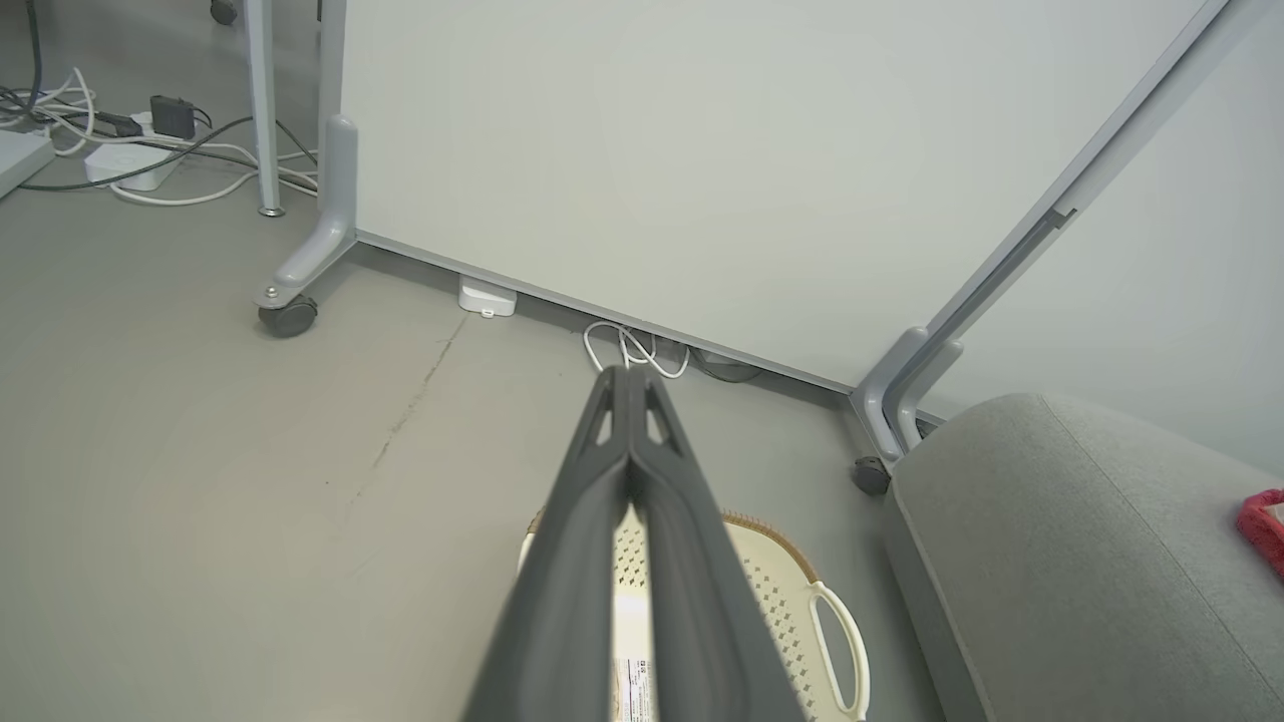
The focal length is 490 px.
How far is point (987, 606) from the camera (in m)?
0.504
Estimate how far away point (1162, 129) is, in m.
0.629
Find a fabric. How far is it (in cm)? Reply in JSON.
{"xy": [1107, 595], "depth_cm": 41.1}
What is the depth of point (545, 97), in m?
0.640
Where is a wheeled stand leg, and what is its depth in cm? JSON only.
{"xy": [287, 309], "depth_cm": 63.6}
